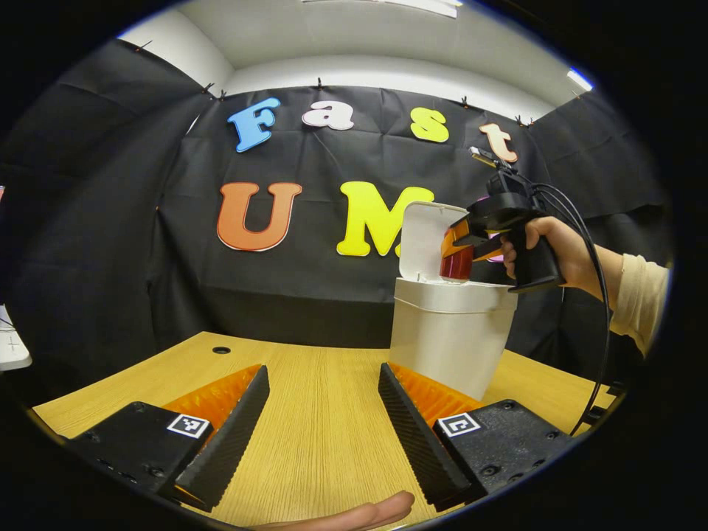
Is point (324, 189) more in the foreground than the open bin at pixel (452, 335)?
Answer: No.
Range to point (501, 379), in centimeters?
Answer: 44.1 cm.
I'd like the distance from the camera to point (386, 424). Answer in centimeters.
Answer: 32.0 cm.
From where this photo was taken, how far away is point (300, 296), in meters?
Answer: 0.749 m.
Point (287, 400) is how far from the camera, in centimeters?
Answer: 36.7 cm.
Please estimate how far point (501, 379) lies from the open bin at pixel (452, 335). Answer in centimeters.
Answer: 33.7 cm.
